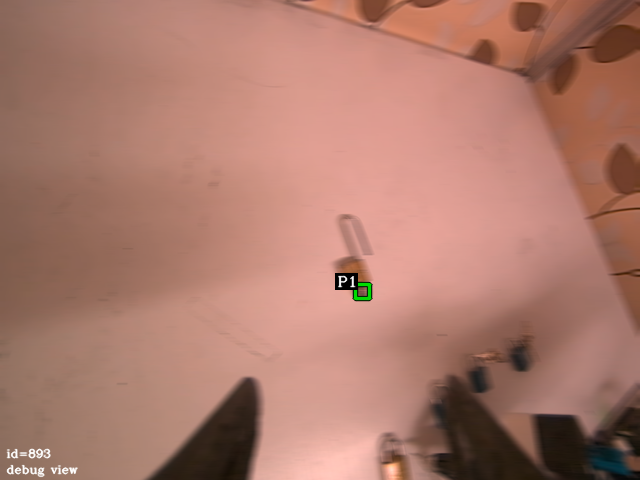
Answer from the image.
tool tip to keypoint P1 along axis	19 centimetres
